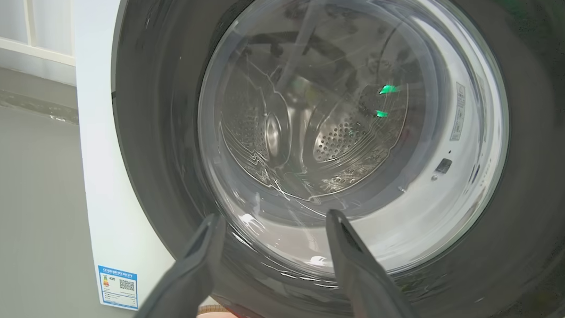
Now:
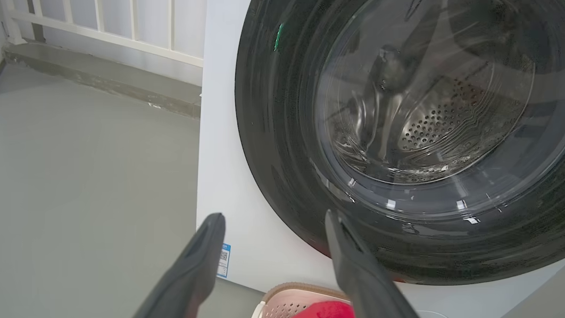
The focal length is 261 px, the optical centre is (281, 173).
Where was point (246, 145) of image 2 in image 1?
[135, 167]
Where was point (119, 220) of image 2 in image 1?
[7, 256]
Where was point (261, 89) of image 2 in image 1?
[143, 109]
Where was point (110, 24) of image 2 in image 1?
[0, 27]
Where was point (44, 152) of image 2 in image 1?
out of view
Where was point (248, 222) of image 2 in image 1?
[154, 247]
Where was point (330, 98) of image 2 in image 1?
[225, 116]
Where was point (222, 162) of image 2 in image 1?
[114, 185]
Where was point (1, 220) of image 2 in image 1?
out of view
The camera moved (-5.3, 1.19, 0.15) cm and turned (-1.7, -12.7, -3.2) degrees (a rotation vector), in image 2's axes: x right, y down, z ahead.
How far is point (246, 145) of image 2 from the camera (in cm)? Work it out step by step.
Same point in image 1: (135, 167)
Lens distortion: small
Without the rotation = (135, 167) rotated by (1.7, 12.7, 3.2) degrees = (204, 154)
Disparity in x = 204 - 246 = -42 px
Pixels from centre = 204 - 281 = -77 px
Depth = (focal length * move right - pixels from centre * move ahead) / disparity = (261 * (-5.3) - (-77) * 0.15) / (-42) = (-1383.3 - (-11.55)) / (-42) = -1371.75 / (-42) = 32.7 cm
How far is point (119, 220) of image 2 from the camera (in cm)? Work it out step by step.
Same point in image 1: (7, 256)
Lens distortion: too large to triangulate
Depth: about 60.5 cm
